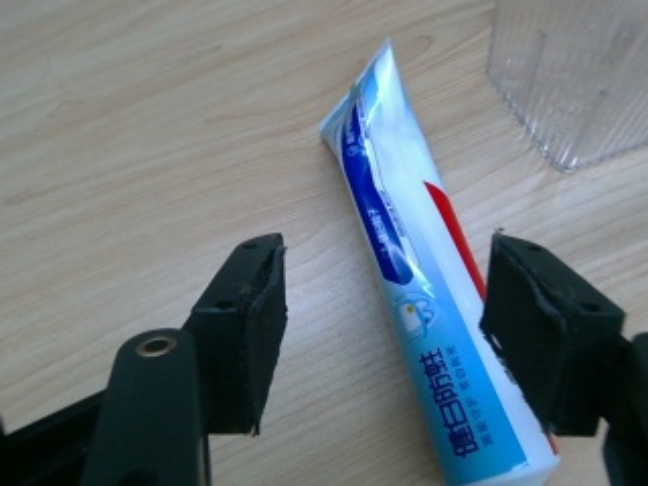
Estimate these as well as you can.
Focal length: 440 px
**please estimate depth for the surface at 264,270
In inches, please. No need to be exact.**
The surface at 264,270 sits about 4 in away.

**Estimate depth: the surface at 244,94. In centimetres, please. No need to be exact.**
Roughly 26 cm.

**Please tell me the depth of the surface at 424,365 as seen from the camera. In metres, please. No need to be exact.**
It's roughly 0.14 m from the lens.

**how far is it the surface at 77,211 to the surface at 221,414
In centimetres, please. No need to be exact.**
Approximately 20 cm.

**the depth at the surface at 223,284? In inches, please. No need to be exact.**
Its depth is about 3 in.

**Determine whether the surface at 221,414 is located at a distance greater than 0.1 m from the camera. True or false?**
false

